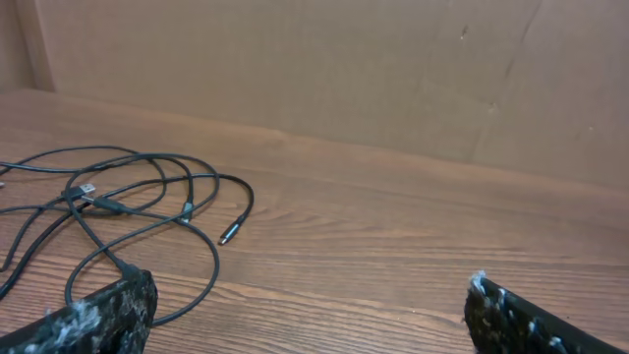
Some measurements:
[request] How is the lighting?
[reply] The scene is lit softly and is a little dim.
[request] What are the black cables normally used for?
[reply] Connecting or charging electronic devices
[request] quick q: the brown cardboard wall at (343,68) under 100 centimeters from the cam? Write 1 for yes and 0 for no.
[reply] 1
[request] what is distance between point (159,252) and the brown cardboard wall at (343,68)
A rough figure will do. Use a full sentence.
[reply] The segment joining point (159,252) and the brown cardboard wall at (343,68) has a length of 42 centimeters.
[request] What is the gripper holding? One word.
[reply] Nothing
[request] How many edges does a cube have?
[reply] Twelve edges
